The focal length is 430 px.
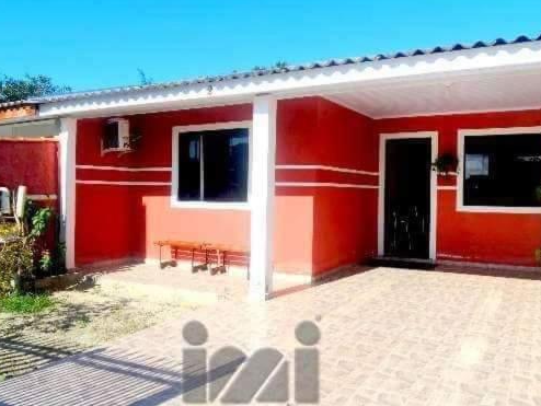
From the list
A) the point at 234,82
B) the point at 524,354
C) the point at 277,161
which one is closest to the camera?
the point at 524,354

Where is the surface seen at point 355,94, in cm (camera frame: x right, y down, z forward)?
(146, -188, 750)

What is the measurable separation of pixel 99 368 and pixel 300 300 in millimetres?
3262

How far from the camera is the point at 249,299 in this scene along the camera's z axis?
6623 millimetres

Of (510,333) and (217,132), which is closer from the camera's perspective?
(510,333)

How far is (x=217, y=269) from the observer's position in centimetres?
856

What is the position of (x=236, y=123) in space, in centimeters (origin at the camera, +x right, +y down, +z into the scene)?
(-69, -158, 847)

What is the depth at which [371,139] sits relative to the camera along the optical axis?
9982 mm

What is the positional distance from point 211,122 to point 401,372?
6.19 metres

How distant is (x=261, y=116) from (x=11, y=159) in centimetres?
472

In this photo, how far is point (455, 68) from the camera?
199 inches

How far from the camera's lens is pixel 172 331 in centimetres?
522

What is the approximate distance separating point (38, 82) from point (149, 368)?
38.0 metres

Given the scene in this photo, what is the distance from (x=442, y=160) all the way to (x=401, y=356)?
5.88 m

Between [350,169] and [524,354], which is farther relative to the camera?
[350,169]

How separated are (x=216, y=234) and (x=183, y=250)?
36.7 inches

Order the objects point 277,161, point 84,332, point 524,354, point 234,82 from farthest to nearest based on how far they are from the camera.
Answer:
point 277,161, point 234,82, point 84,332, point 524,354

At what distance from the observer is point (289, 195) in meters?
7.89

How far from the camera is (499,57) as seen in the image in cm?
484

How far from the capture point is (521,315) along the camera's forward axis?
5.90m

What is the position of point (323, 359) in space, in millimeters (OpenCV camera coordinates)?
(521, 1548, 4313)

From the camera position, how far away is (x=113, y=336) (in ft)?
17.2

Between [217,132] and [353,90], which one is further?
[217,132]
